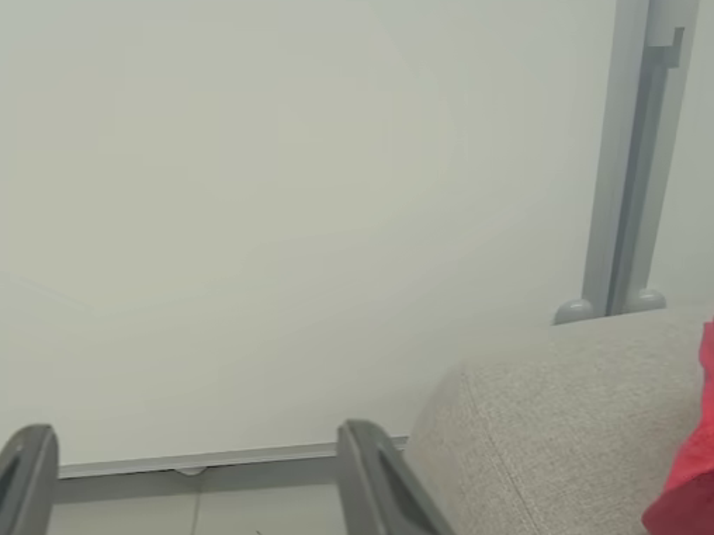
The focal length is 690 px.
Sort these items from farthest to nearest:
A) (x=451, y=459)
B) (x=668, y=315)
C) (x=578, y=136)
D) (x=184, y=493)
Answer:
(x=184, y=493), (x=578, y=136), (x=668, y=315), (x=451, y=459)

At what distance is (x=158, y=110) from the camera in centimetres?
70.1

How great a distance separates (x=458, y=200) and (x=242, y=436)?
377 mm

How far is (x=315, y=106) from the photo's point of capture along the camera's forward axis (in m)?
0.728

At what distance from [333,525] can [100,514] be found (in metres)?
0.320

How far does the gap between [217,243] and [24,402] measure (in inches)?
12.76

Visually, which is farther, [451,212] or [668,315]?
[451,212]

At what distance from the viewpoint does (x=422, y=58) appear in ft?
2.404

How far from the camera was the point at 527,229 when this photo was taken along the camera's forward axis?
81.7 centimetres

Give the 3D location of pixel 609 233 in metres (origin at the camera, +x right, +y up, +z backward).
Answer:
(0.262, 0.031, -0.835)

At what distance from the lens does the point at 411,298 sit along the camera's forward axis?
82.3 centimetres

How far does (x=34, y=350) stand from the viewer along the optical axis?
768 mm

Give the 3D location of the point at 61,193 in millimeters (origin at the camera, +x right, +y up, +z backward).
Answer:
(-313, 84, -710)

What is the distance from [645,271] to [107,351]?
0.615 metres

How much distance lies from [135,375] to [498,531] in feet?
1.771

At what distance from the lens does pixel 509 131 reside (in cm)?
77.4

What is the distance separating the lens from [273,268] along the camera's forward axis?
0.782 meters

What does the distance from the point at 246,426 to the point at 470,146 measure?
408 millimetres

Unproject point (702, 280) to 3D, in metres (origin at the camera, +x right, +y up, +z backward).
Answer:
(0.372, -0.020, -0.874)

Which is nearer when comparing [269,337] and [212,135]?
[212,135]

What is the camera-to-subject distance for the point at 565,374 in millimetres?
479

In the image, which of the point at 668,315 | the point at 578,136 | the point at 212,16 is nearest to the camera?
the point at 668,315

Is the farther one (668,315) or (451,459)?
(668,315)
